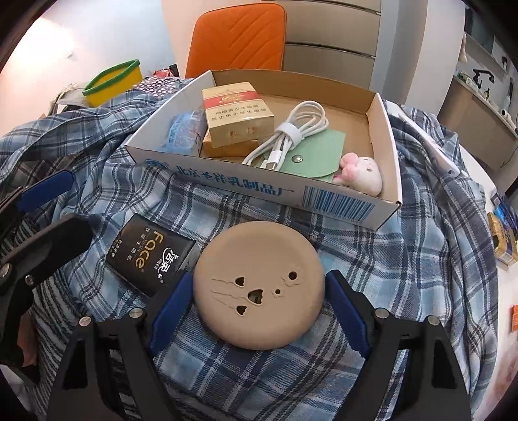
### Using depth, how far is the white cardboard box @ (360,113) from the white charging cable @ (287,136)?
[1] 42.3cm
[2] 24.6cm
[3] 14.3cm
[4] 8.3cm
[3]

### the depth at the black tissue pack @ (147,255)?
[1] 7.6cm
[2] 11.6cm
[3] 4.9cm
[2]

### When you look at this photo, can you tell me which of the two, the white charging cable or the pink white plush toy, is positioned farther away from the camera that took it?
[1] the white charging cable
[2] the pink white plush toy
[1]

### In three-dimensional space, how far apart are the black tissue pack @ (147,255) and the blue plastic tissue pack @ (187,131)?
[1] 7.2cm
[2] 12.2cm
[2]

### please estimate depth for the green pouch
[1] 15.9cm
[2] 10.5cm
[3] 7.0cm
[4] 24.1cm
[1]

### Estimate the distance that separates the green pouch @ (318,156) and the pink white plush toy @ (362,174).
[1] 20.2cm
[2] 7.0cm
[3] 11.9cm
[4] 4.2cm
[4]

